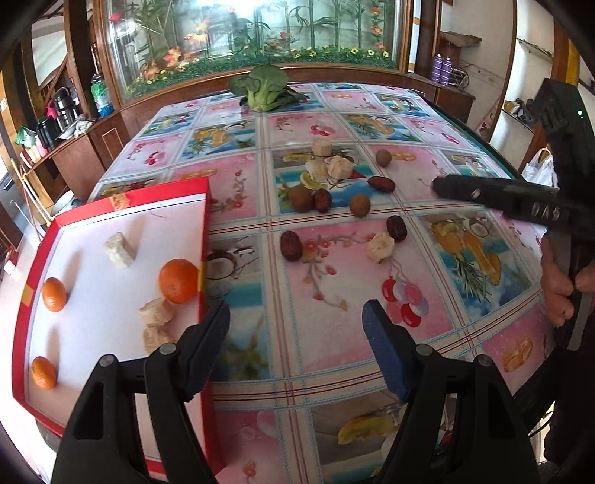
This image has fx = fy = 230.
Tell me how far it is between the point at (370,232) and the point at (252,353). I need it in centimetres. 14.4 centimetres
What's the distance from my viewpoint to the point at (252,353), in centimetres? 14.0 centimetres
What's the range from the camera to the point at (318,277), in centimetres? 17.6 centimetres
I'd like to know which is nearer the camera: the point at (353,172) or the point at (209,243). the point at (209,243)
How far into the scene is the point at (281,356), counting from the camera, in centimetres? 13.9 centimetres
